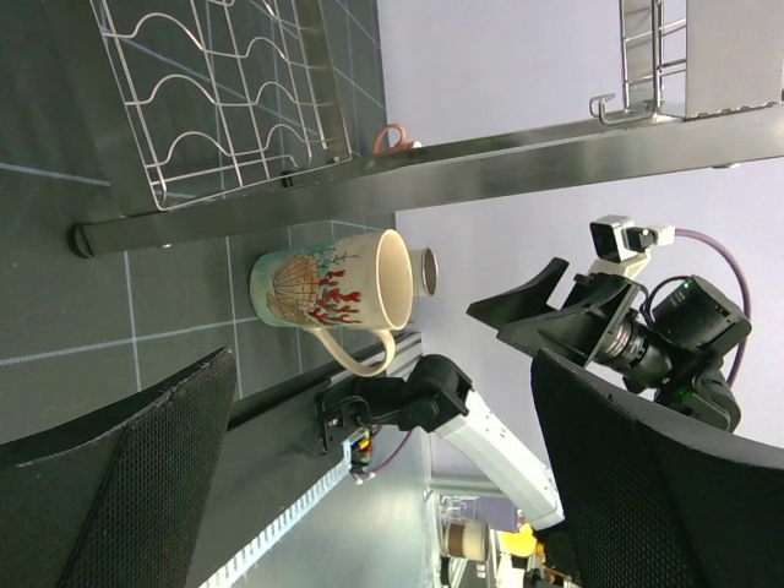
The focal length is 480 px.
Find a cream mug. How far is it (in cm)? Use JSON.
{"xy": [352, 282], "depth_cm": 41.1}
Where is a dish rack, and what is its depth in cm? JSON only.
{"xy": [224, 82], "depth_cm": 44.3}
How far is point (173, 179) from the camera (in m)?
0.375
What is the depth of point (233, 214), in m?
0.260
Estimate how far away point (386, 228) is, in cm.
82.2
